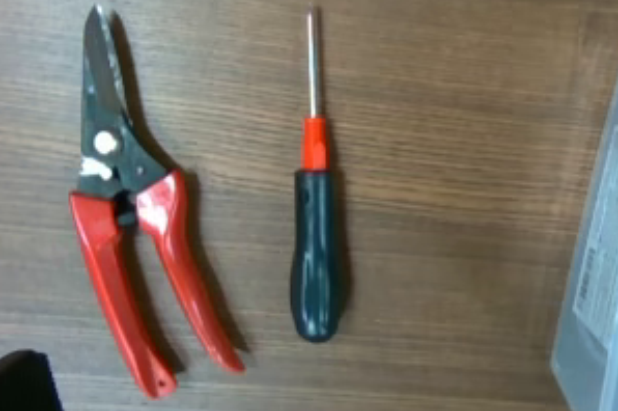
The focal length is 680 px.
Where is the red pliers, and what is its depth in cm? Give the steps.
Position in the image: (127, 194)
Opposite edges: (76, 219), (182, 185)
Apparent size = √((182 − 76)² + (219 − 185)²) = 111 px
Real size ≈ 4.9 cm
Depth = focal length × real size ÷ apparent size = 680 × 4.9 ÷ 111 = 30.0 cm
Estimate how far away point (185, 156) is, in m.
0.31
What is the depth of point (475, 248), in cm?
31.0
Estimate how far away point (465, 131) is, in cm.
30.6
